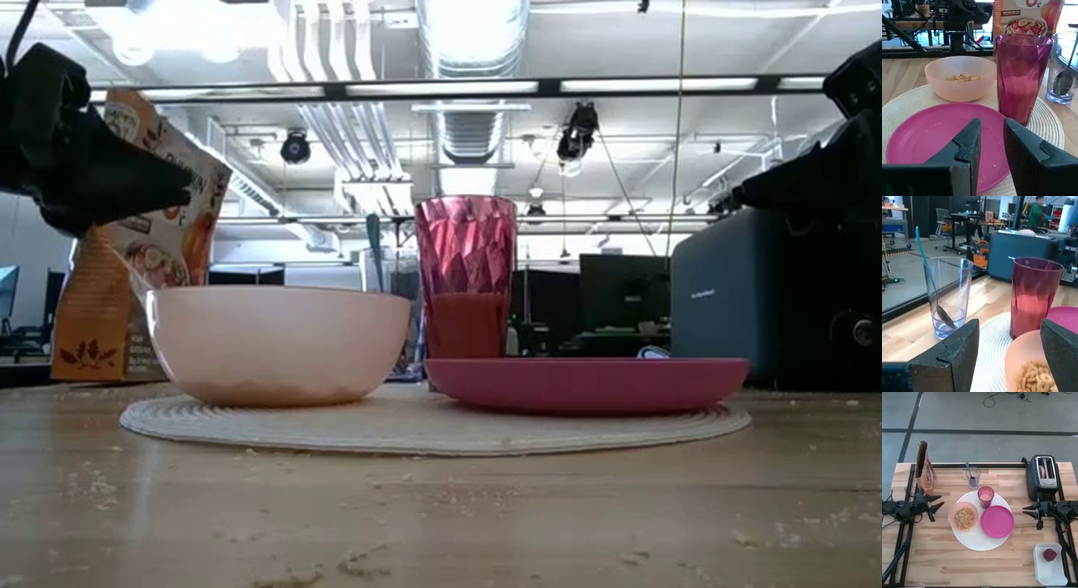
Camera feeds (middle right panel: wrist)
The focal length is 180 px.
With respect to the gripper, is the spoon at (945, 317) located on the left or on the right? left
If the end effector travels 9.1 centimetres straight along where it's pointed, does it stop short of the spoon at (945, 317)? yep
